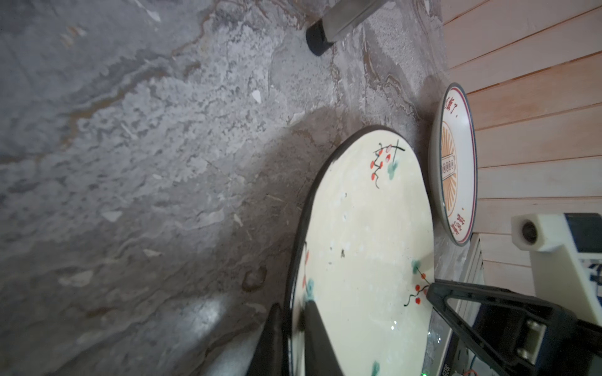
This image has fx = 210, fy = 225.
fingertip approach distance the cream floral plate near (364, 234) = 6.0 cm
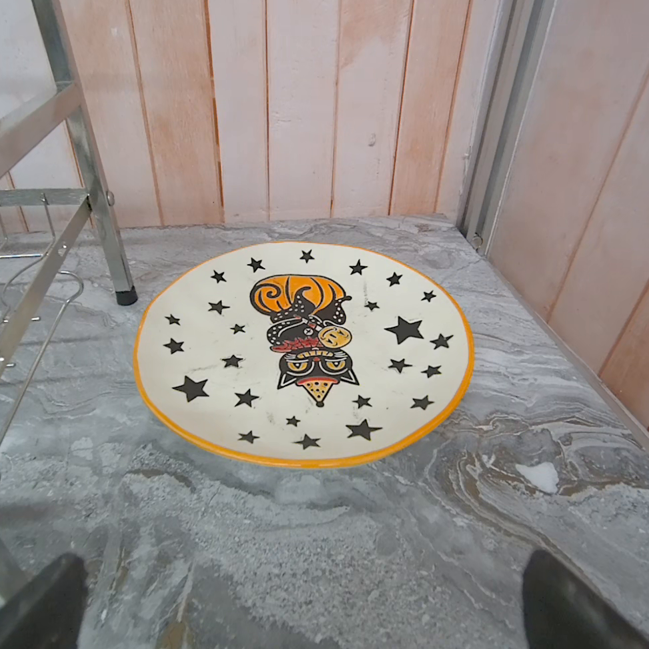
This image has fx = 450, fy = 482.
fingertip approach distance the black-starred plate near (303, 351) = 20.7 cm
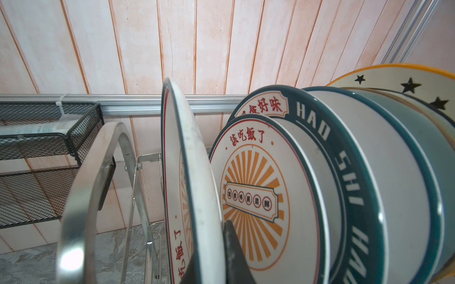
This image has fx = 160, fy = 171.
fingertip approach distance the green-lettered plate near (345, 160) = 1.5 cm
